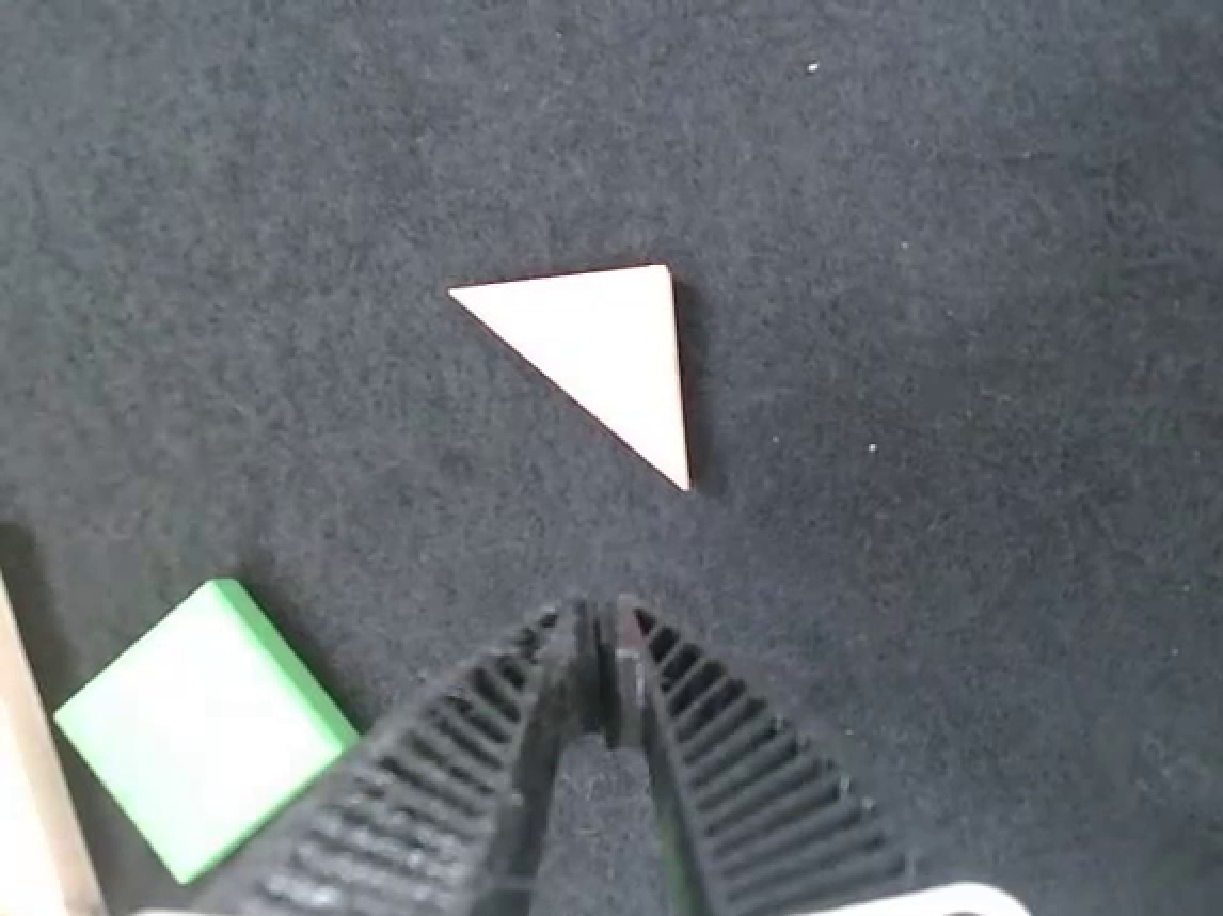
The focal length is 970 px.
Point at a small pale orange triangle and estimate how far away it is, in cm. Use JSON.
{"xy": [600, 353], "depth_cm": 16.2}
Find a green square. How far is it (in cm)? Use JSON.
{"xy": [203, 729], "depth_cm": 15.8}
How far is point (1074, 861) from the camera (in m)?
0.156
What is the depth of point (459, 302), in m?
0.165
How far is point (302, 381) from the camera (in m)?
0.167
